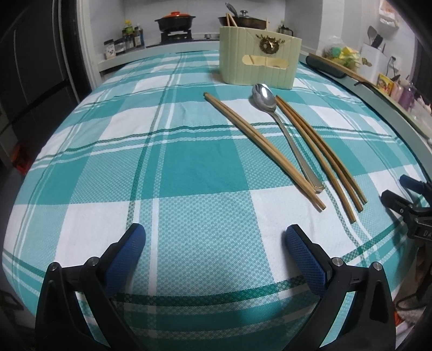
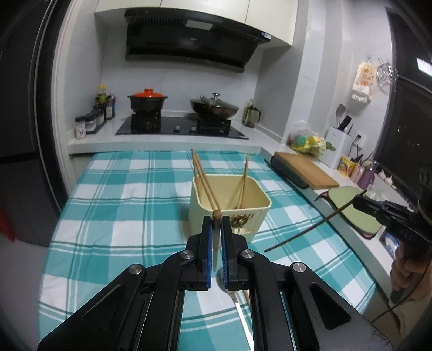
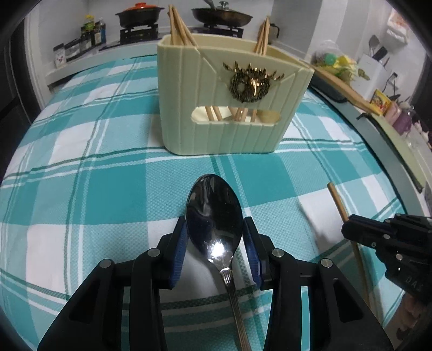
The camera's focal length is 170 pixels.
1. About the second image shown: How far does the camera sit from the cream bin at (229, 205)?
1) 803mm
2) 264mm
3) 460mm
3
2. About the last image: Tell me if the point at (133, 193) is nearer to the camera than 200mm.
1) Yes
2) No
1
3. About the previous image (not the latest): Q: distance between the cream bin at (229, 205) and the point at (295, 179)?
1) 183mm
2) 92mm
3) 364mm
3
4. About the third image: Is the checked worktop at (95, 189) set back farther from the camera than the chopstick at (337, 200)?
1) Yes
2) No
1
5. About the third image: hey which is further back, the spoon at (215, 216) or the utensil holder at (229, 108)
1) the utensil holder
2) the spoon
1
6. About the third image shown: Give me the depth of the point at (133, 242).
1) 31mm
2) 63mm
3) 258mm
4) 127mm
4
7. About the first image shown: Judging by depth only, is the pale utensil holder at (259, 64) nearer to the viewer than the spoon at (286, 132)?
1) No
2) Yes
1
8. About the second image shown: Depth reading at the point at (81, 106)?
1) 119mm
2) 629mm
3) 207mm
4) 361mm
2
